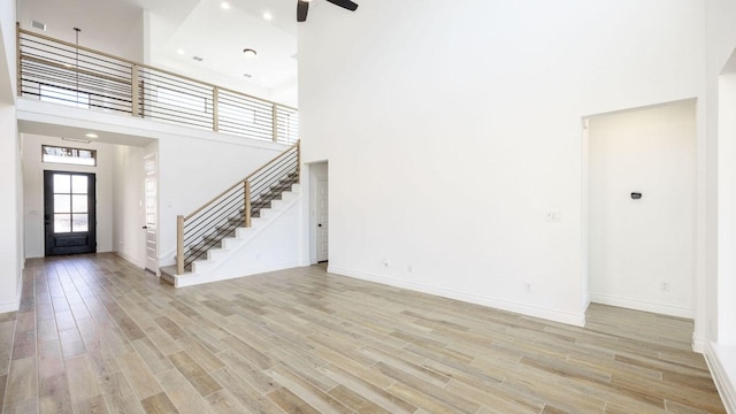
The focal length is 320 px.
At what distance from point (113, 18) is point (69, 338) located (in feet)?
24.5

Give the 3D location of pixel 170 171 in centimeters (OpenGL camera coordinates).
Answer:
(-383, 68, -614)

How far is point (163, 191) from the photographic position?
6.06 metres

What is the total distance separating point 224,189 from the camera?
6.95 meters

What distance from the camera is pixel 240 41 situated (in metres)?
8.20

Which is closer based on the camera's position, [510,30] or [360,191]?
[510,30]

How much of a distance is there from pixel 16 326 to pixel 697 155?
7069 millimetres

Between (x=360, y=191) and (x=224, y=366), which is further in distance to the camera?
(x=360, y=191)

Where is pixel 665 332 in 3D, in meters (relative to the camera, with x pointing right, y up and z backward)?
(3.08, -1.30, -3.28)

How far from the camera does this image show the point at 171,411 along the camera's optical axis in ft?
6.67

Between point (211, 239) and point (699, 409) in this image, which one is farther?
point (211, 239)

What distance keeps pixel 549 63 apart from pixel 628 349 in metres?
3.07

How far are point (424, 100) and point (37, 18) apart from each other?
9009 millimetres

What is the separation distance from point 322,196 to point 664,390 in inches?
236

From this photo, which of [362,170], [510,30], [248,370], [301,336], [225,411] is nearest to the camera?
[225,411]

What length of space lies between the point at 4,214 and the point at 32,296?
149 centimetres

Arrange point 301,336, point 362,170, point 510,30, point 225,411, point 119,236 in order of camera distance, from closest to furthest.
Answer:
point 225,411
point 301,336
point 510,30
point 362,170
point 119,236

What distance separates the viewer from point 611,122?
13.5 ft

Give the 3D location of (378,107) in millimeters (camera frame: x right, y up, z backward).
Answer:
(183, 1666, -5305)

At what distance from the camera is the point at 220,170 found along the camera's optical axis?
688cm

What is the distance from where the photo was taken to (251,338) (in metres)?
3.15

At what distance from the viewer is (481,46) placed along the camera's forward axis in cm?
416

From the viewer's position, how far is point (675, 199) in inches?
147
